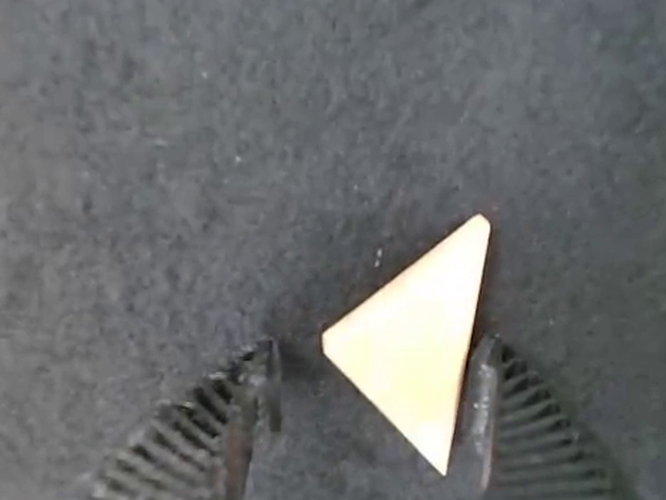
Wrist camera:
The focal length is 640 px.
- Now find how far the spot at (56, 179) is from the spot at (340, 33). Give it in inches. Leave out the unit.
= 2.0
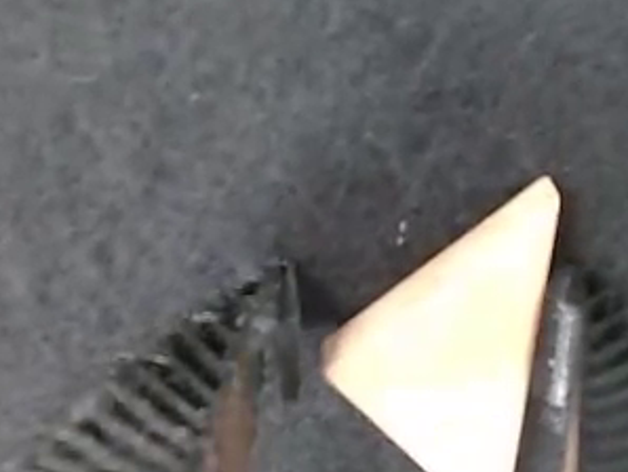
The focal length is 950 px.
- Now find how far the spot at (487, 131) is from the spot at (350, 110). Give it in inches. Leave out the unit.
= 0.6
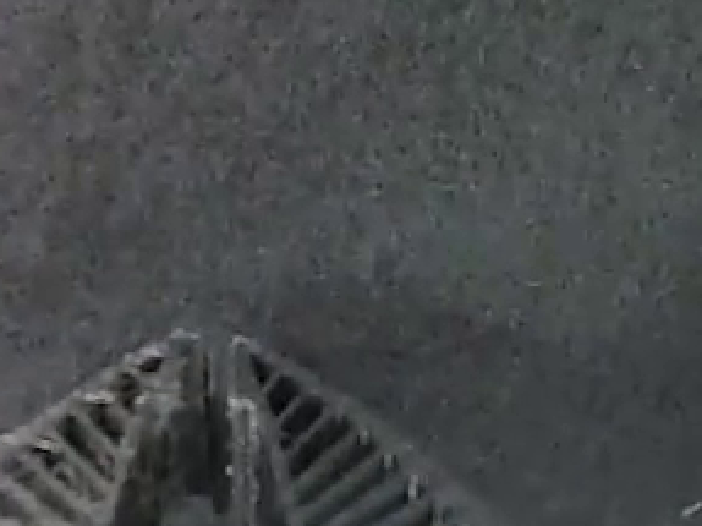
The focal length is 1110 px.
- Now find how far the spot at (539, 55) is from the spot at (150, 380). Give it in inches. Leave out the unit.
= 2.4
